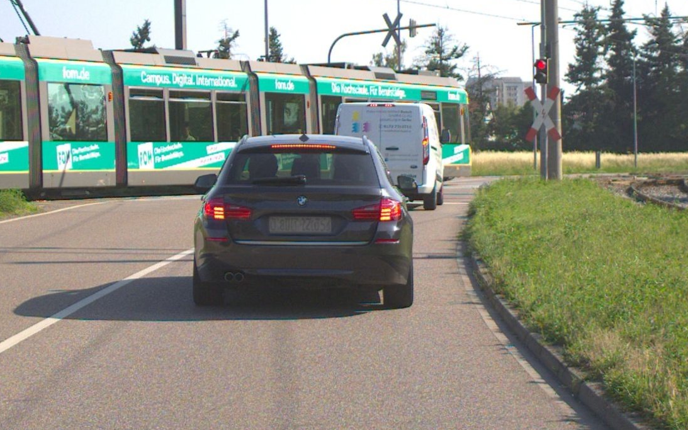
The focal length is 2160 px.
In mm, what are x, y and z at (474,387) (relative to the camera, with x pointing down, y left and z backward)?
(1020, -781, -12900)

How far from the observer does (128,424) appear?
11.0 m

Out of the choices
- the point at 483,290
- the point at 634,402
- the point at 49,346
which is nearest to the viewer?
the point at 634,402

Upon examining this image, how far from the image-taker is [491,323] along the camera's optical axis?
16.9 metres

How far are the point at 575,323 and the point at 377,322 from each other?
2590 millimetres

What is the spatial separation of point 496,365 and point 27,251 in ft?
40.1

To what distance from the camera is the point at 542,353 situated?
48.8ft

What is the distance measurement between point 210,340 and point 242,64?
3773 cm

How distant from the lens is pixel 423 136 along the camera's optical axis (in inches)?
1544

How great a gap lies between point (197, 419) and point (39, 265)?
39.5ft

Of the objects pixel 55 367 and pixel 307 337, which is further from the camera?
pixel 307 337

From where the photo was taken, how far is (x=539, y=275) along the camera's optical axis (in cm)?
1920

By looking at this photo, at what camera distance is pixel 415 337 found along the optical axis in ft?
52.5

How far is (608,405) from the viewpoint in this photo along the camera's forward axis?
38.9 ft

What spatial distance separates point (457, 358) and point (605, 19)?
66.2 meters

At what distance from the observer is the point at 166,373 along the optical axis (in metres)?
13.4

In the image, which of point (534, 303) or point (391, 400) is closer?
point (391, 400)

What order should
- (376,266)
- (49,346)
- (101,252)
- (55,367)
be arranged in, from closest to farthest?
(55,367)
(49,346)
(376,266)
(101,252)

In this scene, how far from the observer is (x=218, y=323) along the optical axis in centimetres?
1673

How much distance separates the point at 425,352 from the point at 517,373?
4.51 ft

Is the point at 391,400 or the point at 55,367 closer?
the point at 391,400

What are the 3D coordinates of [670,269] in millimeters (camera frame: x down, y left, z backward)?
(421, -2562, -17066)

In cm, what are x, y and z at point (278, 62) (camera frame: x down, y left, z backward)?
(-385, 166, -5483)
